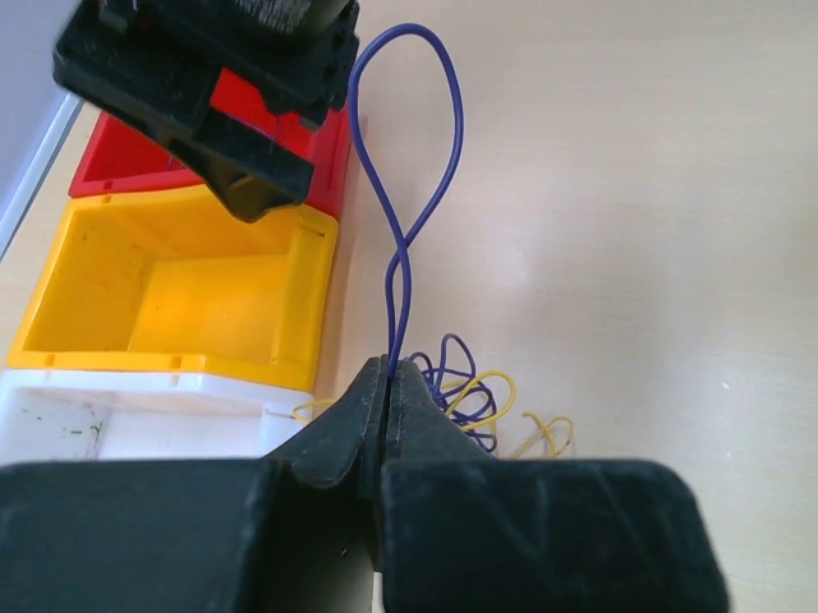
Taking the yellow bin seen at (157, 284) as the starting point, is the white bin seen at (58, 414) up or down in the frame? Answer: Down
Should the yellow bin seen at (157, 284) be moved right or left so that it lands in the horizontal middle of the photo? Answer: Right
If we moved the small red plastic bin seen at (123, 162) instead of the camera, which way sideways would it need to go to be horizontally centred in the photo? Answer: Right
Toward the small red plastic bin seen at (123, 162), does the yellow bin seen at (157, 284) need to move up or down in the image? Answer: Up
answer left or right: which way must the white bin seen at (58, 414) move to be horizontally centred in the image? Answer: Right
